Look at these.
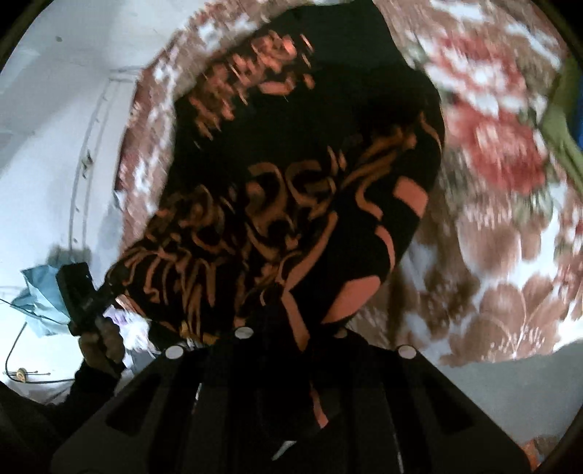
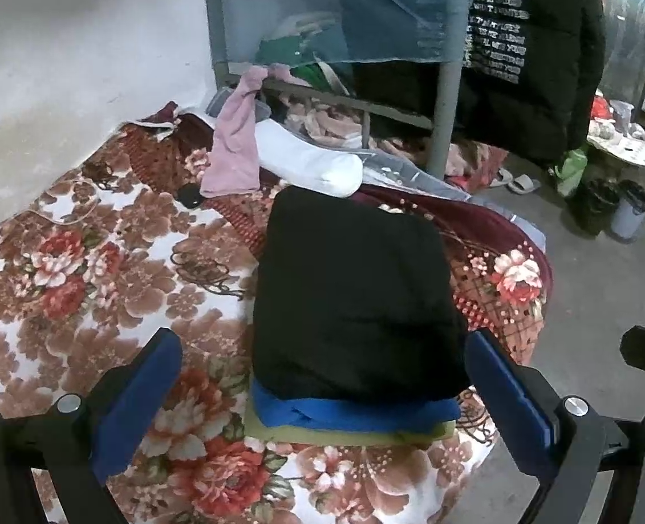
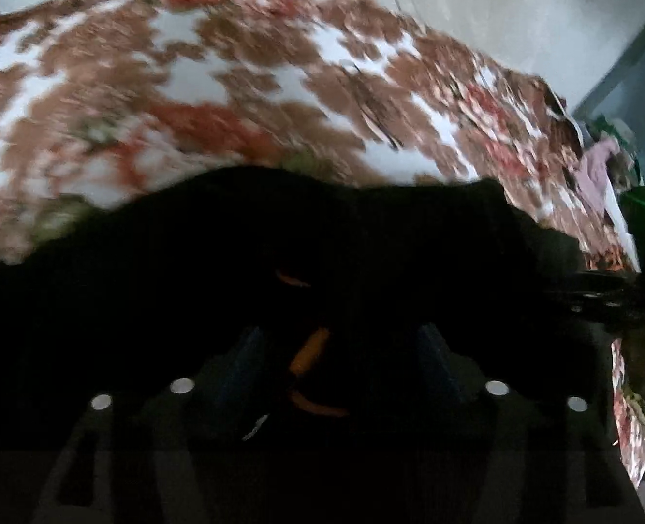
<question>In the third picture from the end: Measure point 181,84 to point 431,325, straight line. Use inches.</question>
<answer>About 38 in</answer>
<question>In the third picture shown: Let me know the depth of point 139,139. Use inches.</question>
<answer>About 8 in</answer>
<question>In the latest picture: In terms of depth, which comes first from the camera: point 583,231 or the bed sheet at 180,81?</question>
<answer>The bed sheet at 180,81</answer>
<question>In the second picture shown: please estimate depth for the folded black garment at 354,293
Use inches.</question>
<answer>About 18 in</answer>
